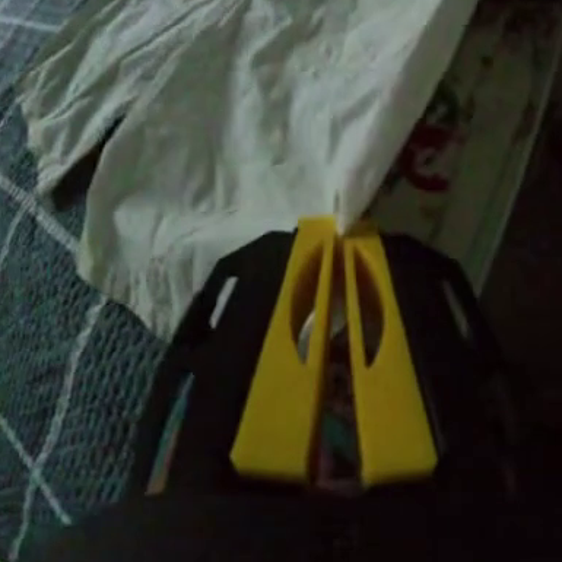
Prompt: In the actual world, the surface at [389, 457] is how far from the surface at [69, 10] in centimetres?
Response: 66.7 cm

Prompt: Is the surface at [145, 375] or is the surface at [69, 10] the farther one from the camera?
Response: the surface at [69, 10]

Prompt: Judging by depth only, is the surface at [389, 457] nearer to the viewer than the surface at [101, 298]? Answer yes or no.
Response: yes

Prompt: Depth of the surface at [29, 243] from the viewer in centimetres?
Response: 39.0 cm

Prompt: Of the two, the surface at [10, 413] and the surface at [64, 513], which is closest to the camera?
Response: the surface at [64, 513]

